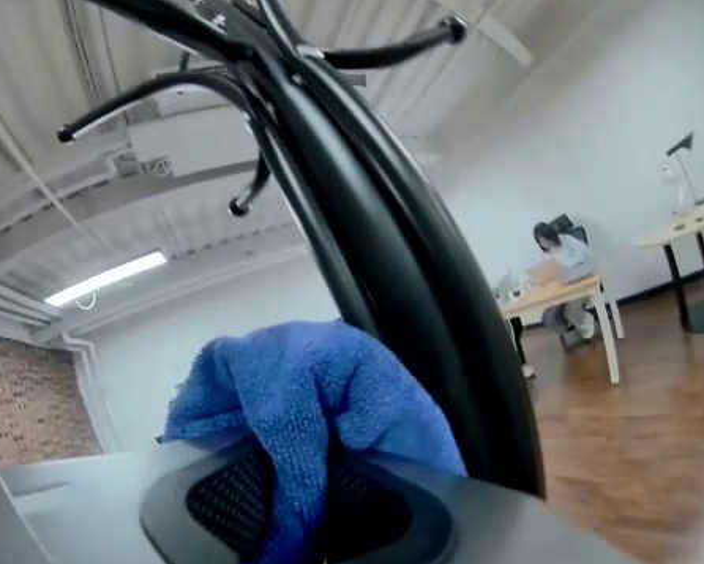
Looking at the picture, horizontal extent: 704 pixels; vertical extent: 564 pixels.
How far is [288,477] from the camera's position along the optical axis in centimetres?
6.5

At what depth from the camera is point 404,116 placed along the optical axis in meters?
2.454

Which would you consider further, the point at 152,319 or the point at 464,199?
the point at 464,199

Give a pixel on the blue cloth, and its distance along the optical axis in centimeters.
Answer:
(307, 422), 7.1 centimeters

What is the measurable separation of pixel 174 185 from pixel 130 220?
0.794 m

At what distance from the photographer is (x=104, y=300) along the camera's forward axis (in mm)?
1758

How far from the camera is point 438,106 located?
98.20 inches

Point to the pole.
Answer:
(406, 280)

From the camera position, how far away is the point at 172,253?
8.237ft

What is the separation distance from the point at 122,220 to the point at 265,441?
8.725 ft

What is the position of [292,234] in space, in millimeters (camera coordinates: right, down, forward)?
(-881, -732, 3517)

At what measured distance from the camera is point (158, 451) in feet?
0.179

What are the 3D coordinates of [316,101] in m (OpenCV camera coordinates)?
(-0.016, -0.102, 0.118)

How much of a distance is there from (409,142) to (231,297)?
3.181 meters

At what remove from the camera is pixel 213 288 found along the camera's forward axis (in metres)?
3.033

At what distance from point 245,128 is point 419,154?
2243mm

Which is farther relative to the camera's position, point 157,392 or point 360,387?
point 157,392

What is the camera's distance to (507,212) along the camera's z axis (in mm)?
2779

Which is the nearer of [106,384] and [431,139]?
[106,384]
